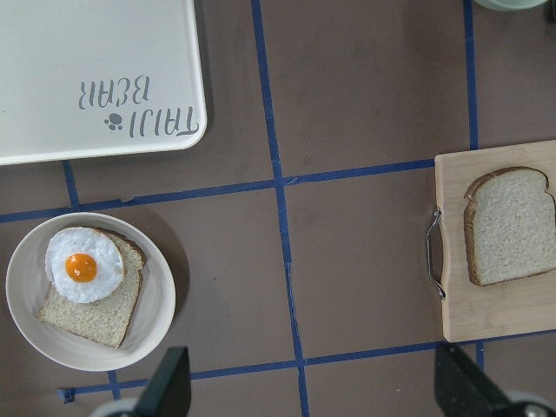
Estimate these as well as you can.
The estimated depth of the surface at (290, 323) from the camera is 519 mm.
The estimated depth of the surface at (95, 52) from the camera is 454 mm.
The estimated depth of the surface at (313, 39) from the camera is 458 mm.
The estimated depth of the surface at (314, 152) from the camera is 481 mm.
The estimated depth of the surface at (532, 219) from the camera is 475 mm.
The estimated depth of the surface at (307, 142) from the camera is 478 mm.
